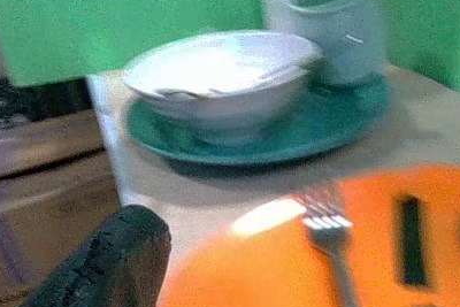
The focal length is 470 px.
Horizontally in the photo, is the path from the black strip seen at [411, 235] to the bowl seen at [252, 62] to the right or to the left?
Left.
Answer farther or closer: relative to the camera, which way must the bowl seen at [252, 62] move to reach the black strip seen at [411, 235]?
Closer.
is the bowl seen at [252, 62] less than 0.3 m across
Yes.
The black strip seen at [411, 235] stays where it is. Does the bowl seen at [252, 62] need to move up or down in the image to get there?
Down.
